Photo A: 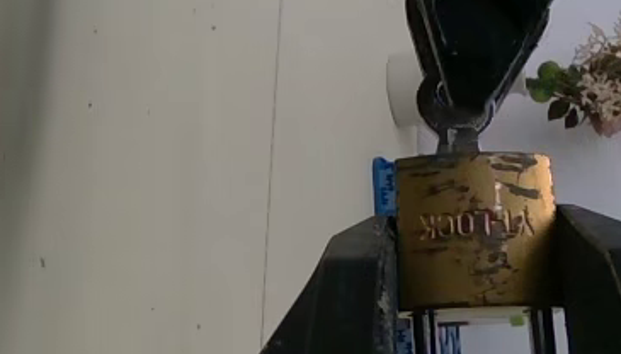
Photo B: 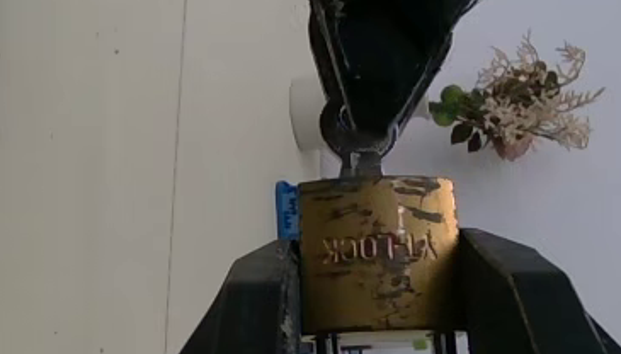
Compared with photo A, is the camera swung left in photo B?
no

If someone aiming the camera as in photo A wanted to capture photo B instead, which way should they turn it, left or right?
right

